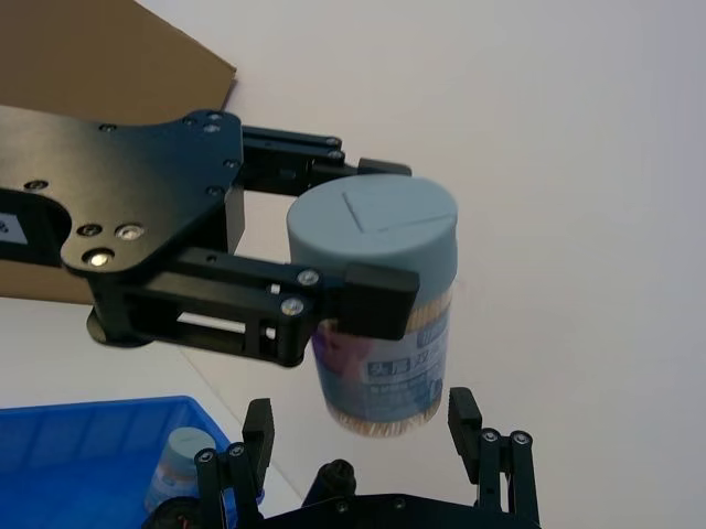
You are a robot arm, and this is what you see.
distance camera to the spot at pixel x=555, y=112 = 433 millimetres.
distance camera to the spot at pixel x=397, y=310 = 120 millimetres.
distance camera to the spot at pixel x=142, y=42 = 643 millimetres.
